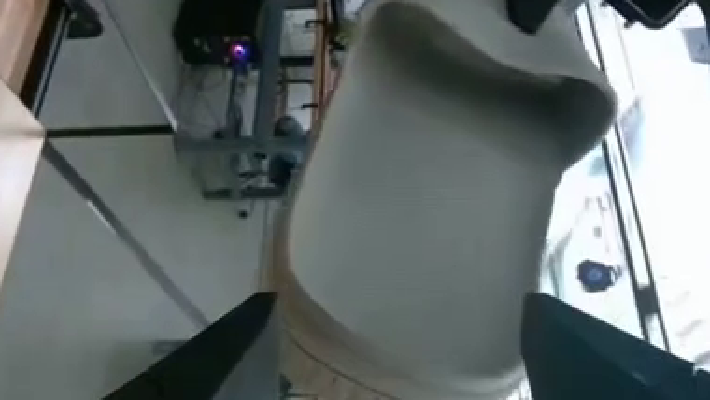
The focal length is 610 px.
3D dist pixel (176,219) to pixel (195,296): 0.57 m
camera range to pixel (129,264): 3.01 m
viewer distance to pixel (195,296): 3.88 m
camera-to-pixel (176,219) distance: 3.61 m
